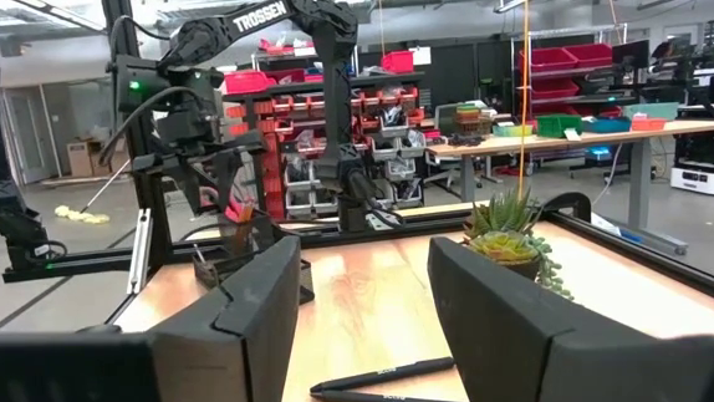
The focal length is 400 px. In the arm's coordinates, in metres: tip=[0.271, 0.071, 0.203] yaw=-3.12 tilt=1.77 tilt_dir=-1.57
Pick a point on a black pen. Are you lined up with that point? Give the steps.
Black pen: pixel (424, 367)
Where the gripper would land if lowered vertically: below the picture
Error right in the picture ≈ 0.056 m
Error up in the picture ≈ 0.240 m
Picture right, in the arm's axes = (cos(yaw), sin(yaw)) = (cos(-3.12), sin(-3.12)) = (-1.000, -0.022)
Picture up, in the arm's axes = (-sin(yaw), cos(yaw)) = (0.022, -1.000)
Move = error right × picture right + error up × picture up = 0.056 × (-1.000, -0.022) + 0.240 × (0.022, -1.000) = (-0.051, -0.241) m
Target = tip + move = (0.271, 0.071) + (-0.051, -0.241) = (0.220, -0.170) m
Distance to move = √((-0.051)² + (-0.241)²) = 0.246 m
Lined up (within 0.02 m)? 0.246 ≥ 0.02, so no
